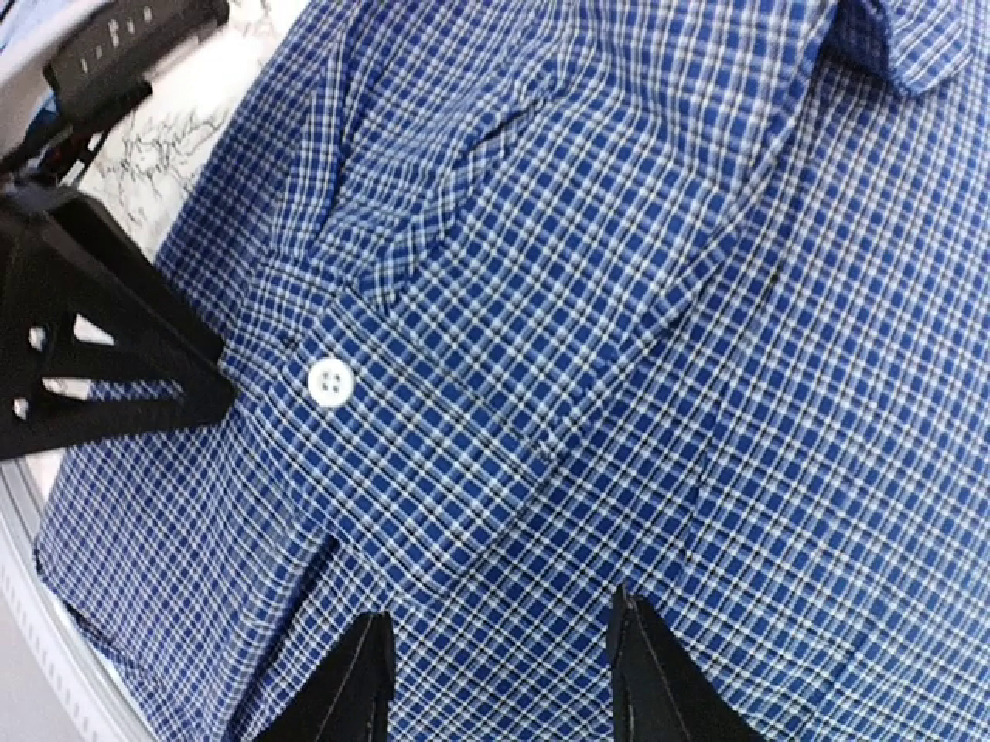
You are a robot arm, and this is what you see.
how about the white button at 331,377, up or down from the gripper's centerline in the gripper cam?
A: up
B: down
Answer:
A
Is the tool tip left of the fabric at 641,263?
A: Yes
B: No
Answer:
A
How far ahead, along the approach direction, is the fabric at 641,263 from the gripper fingers?
A: 17 mm
B: 60 mm
C: 114 mm
D: 32 mm
Answer:
B
What's the camera depth reading for the white button at 331,377?
A: 136 mm
B: 63 mm
C: 293 mm
D: 634 mm
Answer:
A
Find the left/right offset of the white button at 331,377 relative to the tips of the gripper.
A: 40 mm to the right
B: 40 mm to the left
Answer:
B
Before grasping, in my camera's picture, do I need to go up or down to point straight at the fabric at 641,263?
A: down
B: up
Answer:
B
